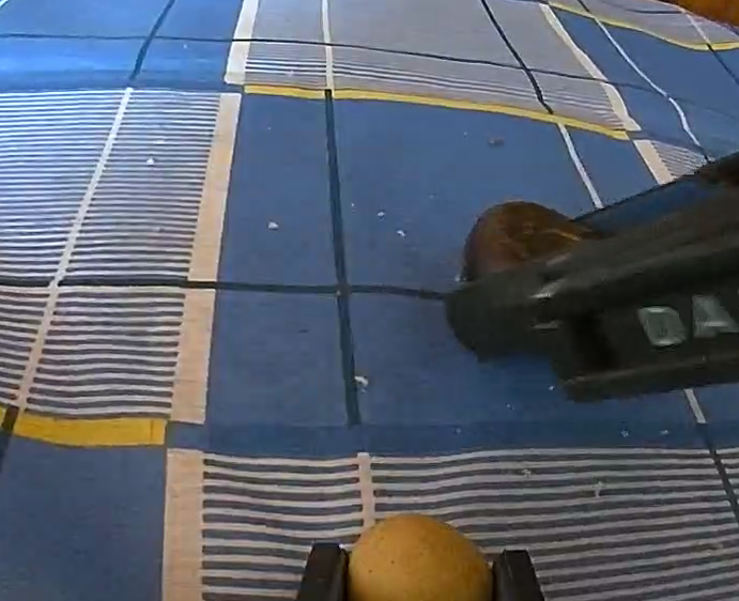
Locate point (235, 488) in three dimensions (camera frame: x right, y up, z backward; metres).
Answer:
(-0.027, -0.037, -0.127)

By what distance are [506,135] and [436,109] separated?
0.03 metres

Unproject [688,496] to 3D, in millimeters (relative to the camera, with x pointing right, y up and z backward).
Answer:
(77, -46, -141)

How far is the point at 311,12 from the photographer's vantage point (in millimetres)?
309

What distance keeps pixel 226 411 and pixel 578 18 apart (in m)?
0.34

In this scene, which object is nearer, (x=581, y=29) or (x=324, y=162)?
(x=324, y=162)

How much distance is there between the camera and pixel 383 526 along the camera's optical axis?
0.357 ft

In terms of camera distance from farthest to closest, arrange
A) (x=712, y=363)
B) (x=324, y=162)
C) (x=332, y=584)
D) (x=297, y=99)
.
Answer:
(x=297, y=99), (x=324, y=162), (x=332, y=584), (x=712, y=363)

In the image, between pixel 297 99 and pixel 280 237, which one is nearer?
pixel 280 237

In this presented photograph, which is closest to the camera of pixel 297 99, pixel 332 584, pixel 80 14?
pixel 332 584

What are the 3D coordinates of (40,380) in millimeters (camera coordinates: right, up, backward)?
(-76, -16, -138)

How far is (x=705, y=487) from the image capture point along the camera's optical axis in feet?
0.47

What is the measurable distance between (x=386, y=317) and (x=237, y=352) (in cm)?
3.9

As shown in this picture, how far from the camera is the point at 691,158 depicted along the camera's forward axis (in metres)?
0.27

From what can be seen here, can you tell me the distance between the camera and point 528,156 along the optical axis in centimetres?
23.8

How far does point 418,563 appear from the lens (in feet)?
0.33

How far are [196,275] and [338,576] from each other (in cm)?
9.6

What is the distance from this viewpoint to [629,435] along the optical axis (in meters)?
0.15

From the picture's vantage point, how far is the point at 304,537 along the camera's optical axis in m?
0.12

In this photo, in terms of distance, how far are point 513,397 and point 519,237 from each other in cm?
4.2

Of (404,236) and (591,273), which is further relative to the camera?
(404,236)

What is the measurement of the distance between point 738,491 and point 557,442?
5.2 centimetres

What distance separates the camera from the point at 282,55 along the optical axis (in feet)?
0.88
